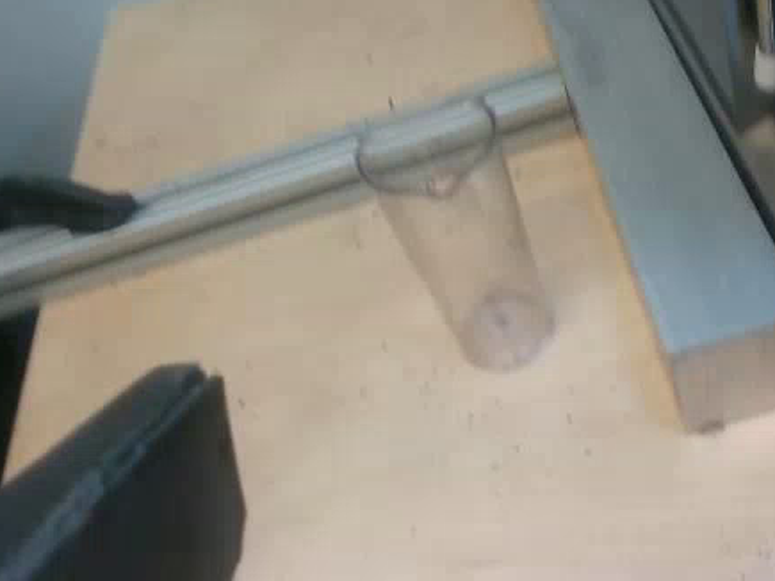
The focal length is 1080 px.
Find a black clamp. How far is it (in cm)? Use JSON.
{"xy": [40, 204], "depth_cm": 53.4}
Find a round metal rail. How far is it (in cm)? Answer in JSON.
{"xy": [236, 198], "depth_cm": 52.7}
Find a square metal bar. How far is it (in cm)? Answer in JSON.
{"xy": [663, 171], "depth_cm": 42.6}
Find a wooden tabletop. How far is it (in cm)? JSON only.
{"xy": [236, 82], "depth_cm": 63.8}
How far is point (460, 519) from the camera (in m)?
0.393
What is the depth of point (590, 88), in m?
0.475
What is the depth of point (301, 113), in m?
0.598
